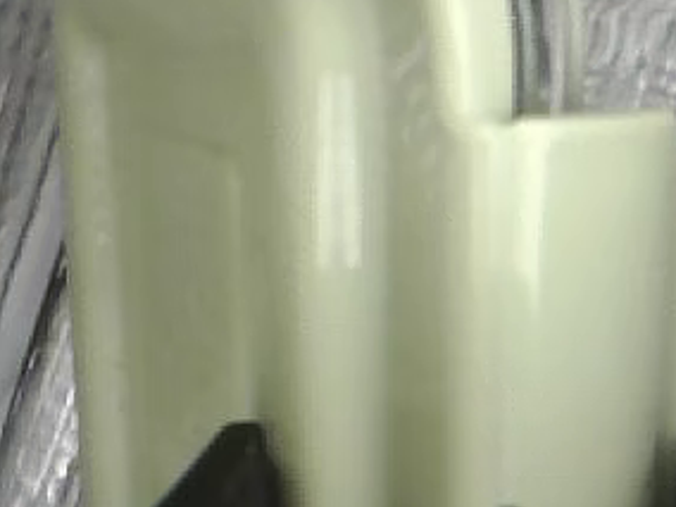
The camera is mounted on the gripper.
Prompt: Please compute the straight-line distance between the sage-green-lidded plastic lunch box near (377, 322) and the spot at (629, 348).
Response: 2.1 cm

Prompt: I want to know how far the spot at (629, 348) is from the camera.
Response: 9.5 cm

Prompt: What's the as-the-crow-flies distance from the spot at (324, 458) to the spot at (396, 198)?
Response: 2.3 cm

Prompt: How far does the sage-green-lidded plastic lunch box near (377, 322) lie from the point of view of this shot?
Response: 9.5 cm

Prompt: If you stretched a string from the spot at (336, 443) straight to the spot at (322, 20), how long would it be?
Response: 3.5 cm

